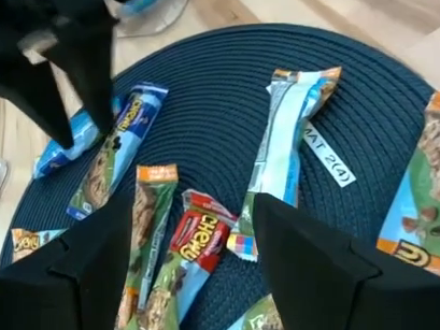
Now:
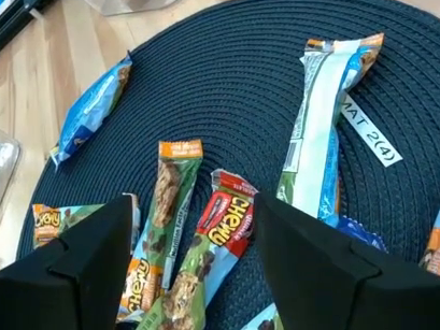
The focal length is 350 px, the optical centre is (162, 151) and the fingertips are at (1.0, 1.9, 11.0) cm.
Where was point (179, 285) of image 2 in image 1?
[153, 301]
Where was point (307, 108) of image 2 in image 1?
[270, 132]
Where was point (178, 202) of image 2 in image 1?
[153, 224]
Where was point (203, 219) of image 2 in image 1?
[176, 237]
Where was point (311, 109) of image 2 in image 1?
[274, 133]
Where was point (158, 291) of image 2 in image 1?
[134, 312]
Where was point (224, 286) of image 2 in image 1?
[196, 303]
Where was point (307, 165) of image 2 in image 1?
[269, 185]
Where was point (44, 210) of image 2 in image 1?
[23, 234]
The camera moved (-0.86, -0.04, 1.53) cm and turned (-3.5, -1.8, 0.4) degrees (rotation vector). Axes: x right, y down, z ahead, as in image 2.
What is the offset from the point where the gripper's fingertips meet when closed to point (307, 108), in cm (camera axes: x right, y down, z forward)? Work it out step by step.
Same point in image 1: (270, 132)
Lens distortion: small
Corrected for the turn = (270, 132) rotated by (3.5, 1.8, -0.4) degrees = (283, 109)
Parallax in x = 283 − 307 = -24 px
Pixels from centre = 283 − 162 = 121 px
Depth = (focal length × move right − pixels from centre × move ahead) / parallax = (350 × (-0.86) − 121 × 1.53) / (-24) = (-301 − 185.13) / (-24) = -486.13 / (-24) = 20.3 cm
Right of the camera = (x − centre x) × depth / focal length = (307 − 162) × 20.3 / 350 = 8.4 cm
Down from the camera = (y − centre y) × depth / focal length = (108 − 151) × 20.3 / 350 = -2.5 cm
From the fingertips = (right, down, depth) − fingertips = (8.4, -2.5, 20.3) − (1.0, 1.9, 11.0) = (7.4, -4.4, 9.3) cm
Between the fingers? no
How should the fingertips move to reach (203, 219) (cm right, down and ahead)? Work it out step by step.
Same point in image 1: (176, 237)
Lens distortion: small
Corrected for the turn = (176, 237) rotated by (3.5, 1.8, -0.4) degrees = (187, 215)
Parallax in x = 187 − 203 = -16 px
Pixels from centre = 187 − 162 = 25 px
Depth = (focal length × move right − pixels from centre × move ahead) / parallax = (350 × (-0.86) − 25 × 1.53) / (-16) = (-301 − 38.25) / (-16) = -339.25 / (-16) = 21.2 cm
Right of the camera = (x − centre x) × depth / focal length = (203 − 162) × 21.2 / 350 = 2.5 cm
Down from the camera = (y − centre y) × depth / focal length = (219 − 151) × 21.2 / 350 = 4.1 cm
From the fingertips = (right, down, depth) − fingertips = (2.5, 4.1, 21.2) − (1.0, 1.9, 11.0) = (1.5, 2.2, 10.2) cm
Between the fingers? no
